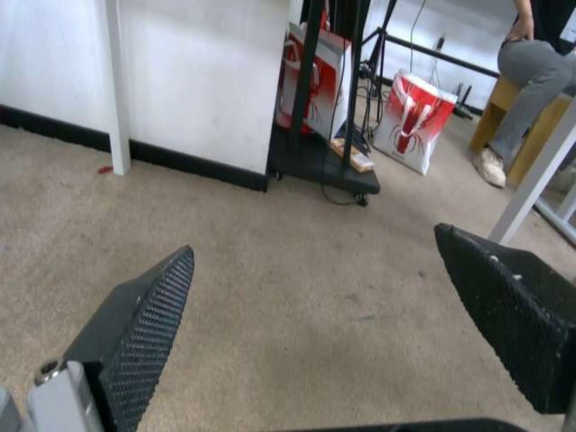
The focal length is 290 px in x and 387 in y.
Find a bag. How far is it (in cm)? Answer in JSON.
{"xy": [419, 108], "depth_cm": 136.3}
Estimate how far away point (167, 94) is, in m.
0.85
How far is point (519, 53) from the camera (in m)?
1.61
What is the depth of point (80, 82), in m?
0.84
